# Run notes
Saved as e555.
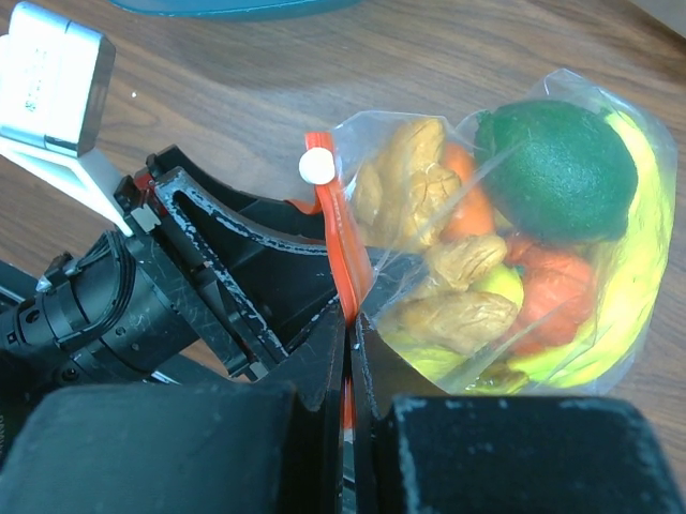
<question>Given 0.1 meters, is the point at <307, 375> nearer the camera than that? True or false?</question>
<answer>true</answer>
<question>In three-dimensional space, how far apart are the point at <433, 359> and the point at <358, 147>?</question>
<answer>approx. 0.18 meters</answer>
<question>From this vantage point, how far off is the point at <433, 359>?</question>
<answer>approx. 0.20 meters</answer>
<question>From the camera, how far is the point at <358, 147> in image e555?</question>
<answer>approx. 0.32 meters</answer>
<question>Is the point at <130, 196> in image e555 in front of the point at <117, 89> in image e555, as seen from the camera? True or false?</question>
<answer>true</answer>
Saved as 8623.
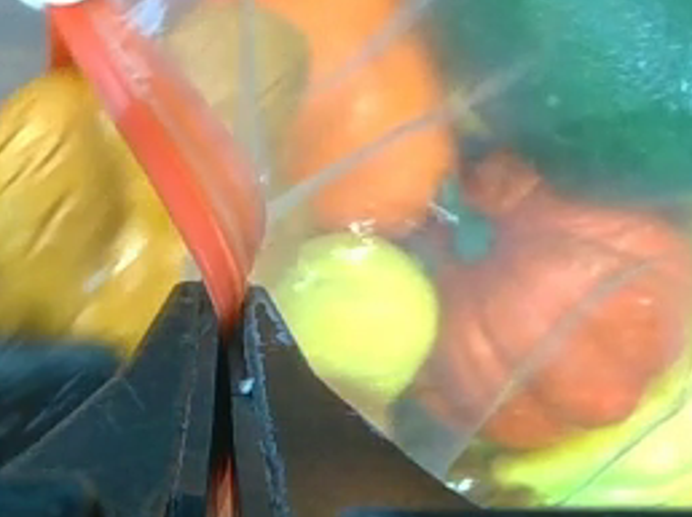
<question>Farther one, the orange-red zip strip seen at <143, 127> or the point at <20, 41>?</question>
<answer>the point at <20, 41></answer>
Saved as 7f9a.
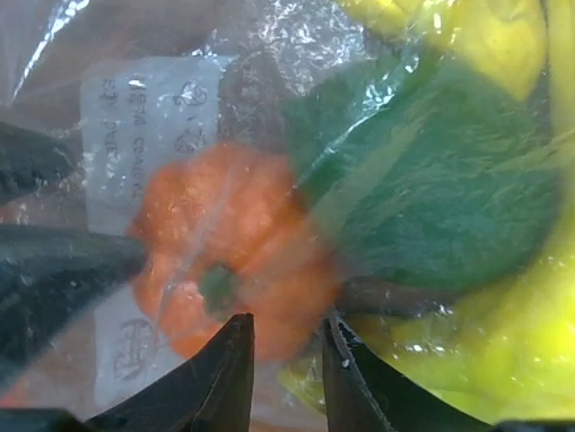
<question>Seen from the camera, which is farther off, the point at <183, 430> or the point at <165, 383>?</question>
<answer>the point at <165, 383></answer>
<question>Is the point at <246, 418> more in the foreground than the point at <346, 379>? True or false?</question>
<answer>false</answer>
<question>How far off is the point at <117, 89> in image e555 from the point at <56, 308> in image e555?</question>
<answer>approx. 0.27 meters</answer>
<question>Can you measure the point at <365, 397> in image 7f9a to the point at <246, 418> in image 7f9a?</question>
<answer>approx. 0.05 meters</answer>
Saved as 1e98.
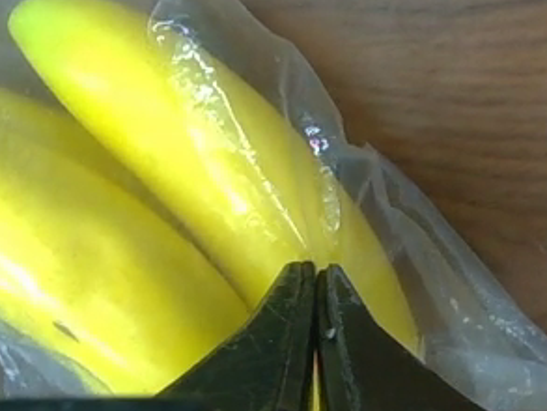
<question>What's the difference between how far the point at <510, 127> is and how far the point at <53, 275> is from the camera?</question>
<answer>approx. 0.04 meters</answer>
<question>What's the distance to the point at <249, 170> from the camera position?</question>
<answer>approx. 0.14 meters</answer>
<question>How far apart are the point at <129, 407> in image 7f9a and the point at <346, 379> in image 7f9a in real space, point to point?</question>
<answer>approx. 0.04 meters</answer>
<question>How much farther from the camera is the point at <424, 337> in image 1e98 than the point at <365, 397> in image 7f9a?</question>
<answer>0.10 meters</answer>
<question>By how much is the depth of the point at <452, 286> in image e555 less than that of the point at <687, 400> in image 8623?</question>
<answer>0.05 meters</answer>
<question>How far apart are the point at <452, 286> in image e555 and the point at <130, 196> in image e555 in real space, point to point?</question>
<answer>approx. 0.15 meters</answer>
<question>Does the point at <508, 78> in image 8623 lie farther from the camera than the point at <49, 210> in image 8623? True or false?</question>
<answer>true</answer>
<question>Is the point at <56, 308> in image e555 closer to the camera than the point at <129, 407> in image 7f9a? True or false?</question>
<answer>false</answer>
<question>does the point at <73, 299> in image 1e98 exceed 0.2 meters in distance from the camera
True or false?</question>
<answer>false</answer>
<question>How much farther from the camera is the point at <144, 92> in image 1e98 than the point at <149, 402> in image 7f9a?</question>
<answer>0.07 meters</answer>
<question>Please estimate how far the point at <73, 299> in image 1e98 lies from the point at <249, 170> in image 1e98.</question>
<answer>approx. 0.04 meters</answer>
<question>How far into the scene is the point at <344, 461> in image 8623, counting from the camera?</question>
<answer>approx. 0.09 meters</answer>
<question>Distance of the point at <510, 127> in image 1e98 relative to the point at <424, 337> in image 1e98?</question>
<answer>approx. 0.06 meters</answer>
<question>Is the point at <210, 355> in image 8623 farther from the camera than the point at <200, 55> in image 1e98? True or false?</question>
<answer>false</answer>
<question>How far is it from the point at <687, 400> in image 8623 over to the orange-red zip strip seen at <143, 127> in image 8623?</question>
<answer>approx. 0.16 meters</answer>
